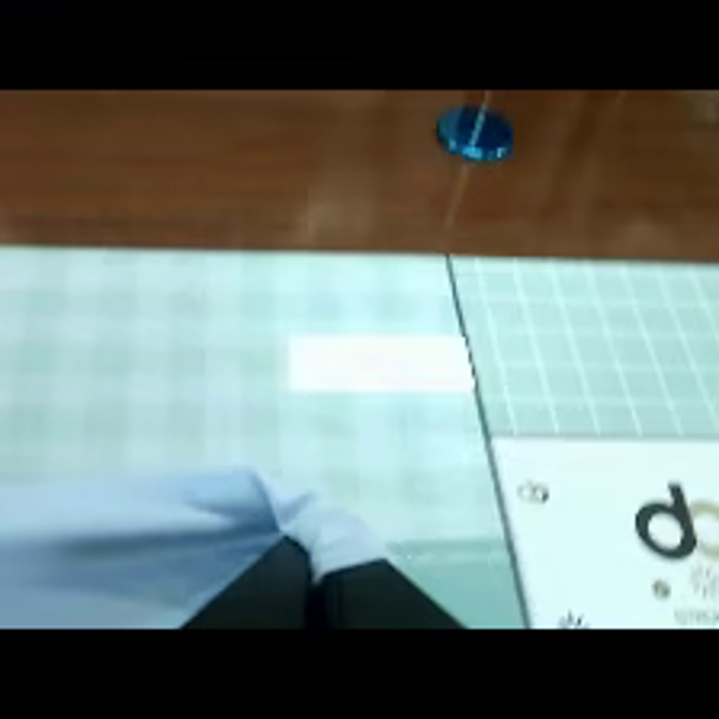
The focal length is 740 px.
How far is the spot at (274, 569) from me, looking through this camera? No need to be exact.
Answer: 0.16 meters.
How far from the camera would you say the spot at (367, 595) is? No need to be exact.
Answer: 0.15 meters.
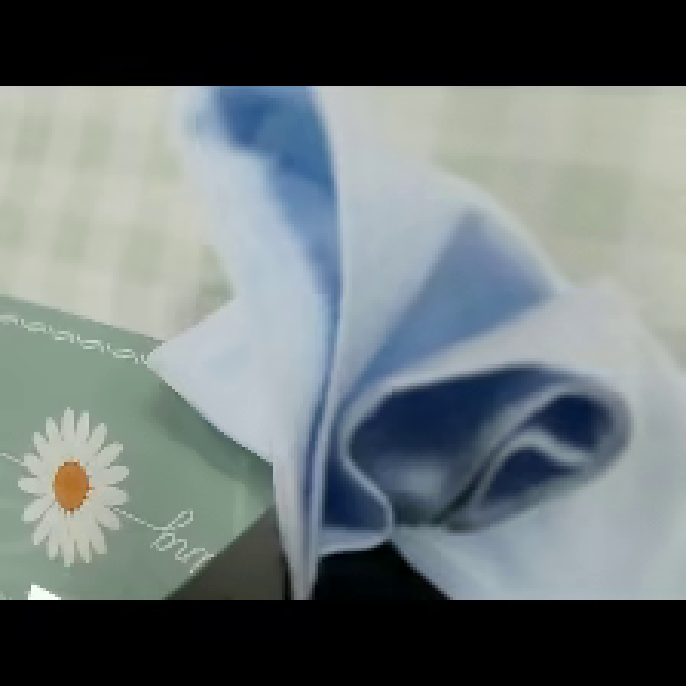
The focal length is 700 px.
How far is the spot at (53, 283) from me, looking through this camera? No need to be exact.
Answer: 0.58 meters.
How far from the camera would you say the spot at (127, 421) is? No need to be exact.
Answer: 0.53 meters.
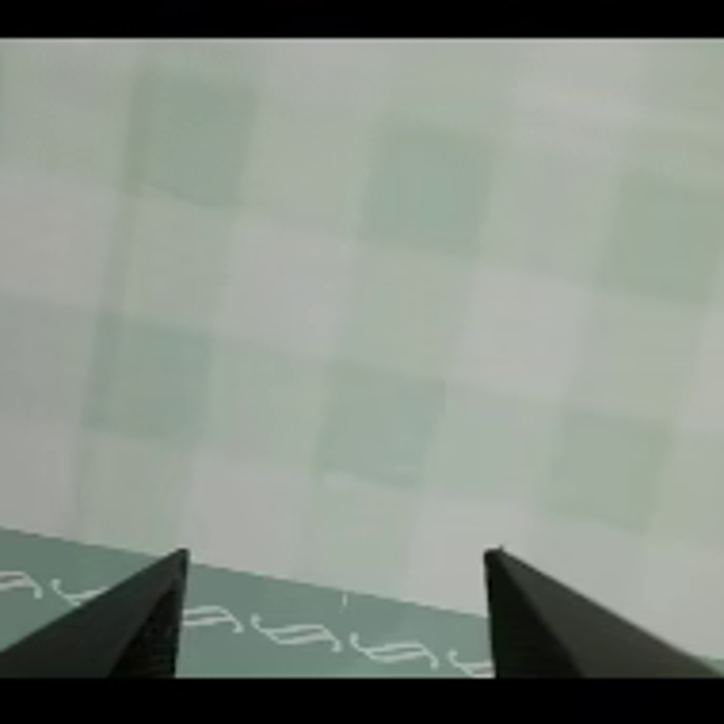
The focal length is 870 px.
How far is the spot at (710, 504) from me, looking through this camera? No need to be exact.
Answer: 0.31 meters.
How far from the camera would you say the spot at (264, 108) is? No need to be exact.
Answer: 0.28 meters.
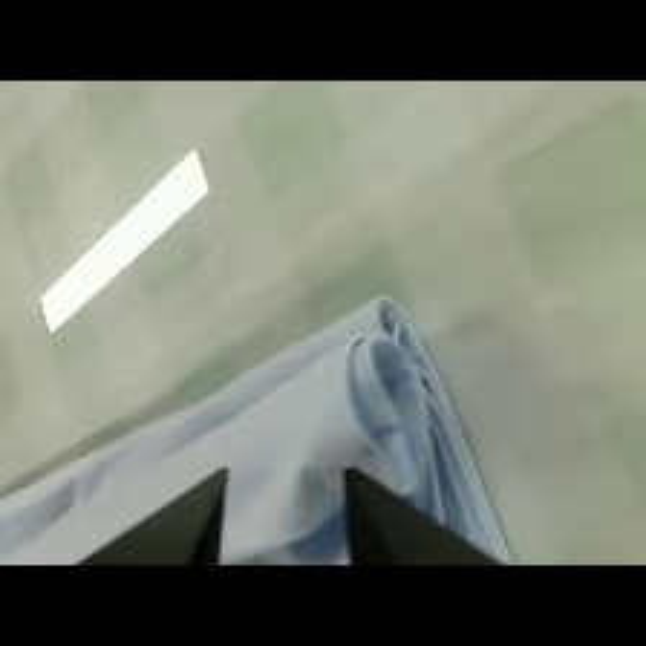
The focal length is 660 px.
How far is the spot at (183, 157) from me, looking through this camera? No need to be exact.
Answer: 0.27 meters.
How far from the camera would you say the spot at (483, 390) is? No need to be exact.
Answer: 0.20 meters.
